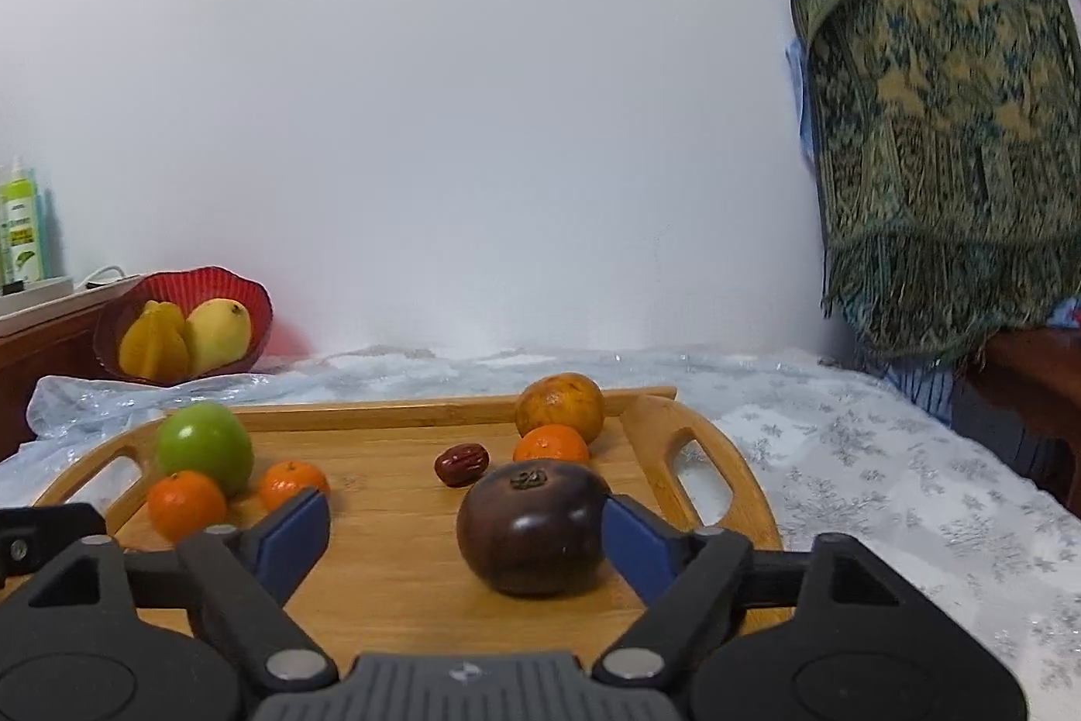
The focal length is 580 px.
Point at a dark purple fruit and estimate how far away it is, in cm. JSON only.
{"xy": [532, 527], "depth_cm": 20.6}
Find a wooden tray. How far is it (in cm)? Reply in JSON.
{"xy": [396, 563], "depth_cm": 24.8}
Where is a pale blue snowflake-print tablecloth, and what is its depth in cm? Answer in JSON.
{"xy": [900, 470], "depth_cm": 28.5}
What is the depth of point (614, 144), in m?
0.65
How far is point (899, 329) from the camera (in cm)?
50.6
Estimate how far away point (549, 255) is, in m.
0.69
